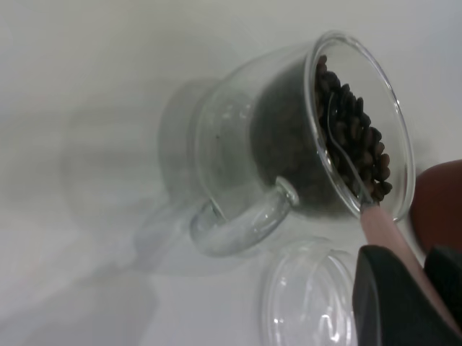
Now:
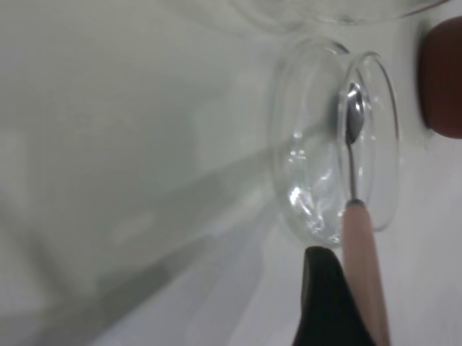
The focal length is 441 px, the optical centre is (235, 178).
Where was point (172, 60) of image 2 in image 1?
[182, 302]
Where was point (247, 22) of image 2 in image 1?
[236, 251]
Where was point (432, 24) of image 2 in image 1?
[420, 167]
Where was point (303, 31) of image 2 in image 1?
[283, 235]
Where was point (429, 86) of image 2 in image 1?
[421, 227]
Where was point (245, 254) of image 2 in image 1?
out of view
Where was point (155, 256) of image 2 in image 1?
out of view
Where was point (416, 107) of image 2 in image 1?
[415, 245]
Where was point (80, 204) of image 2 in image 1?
out of view
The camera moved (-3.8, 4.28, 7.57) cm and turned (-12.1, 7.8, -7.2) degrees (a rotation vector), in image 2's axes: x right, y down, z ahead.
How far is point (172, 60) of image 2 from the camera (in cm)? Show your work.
Match in image 1: (182, 302)
Lens distortion: small
Corrected for the turn = (182, 302) rotated by (12.1, -7.8, 7.2) degrees = (113, 197)
Parallax in y = 197 - 60 = 137 px
Pixels from centre = 197 - 178 = 19 px
Depth = (focal length × move down - pixels from centre × move ahead) / parallax = (441 × 4.28 - 19 × 7.57) / 137 = (1887.48 - 143.83) / 137 = 1743.65 / 137 = 12.7 cm
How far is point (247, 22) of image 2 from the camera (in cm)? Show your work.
Match in image 1: (236, 251)
Lens distortion: small
Corrected for the turn = (236, 251) rotated by (12.1, -7.8, 7.2) degrees = (173, 153)
Parallax in y = 153 - 22 = 131 px
Pixels from centre = 153 - 178 = -25 px
Depth = (focal length × move down - pixels from centre × move ahead) / parallax = (441 × 4.28 - (-25) × 7.57) / 131 = (1887.48 - (-189.25)) / 131 = 2076.73 / 131 = 15.9 cm
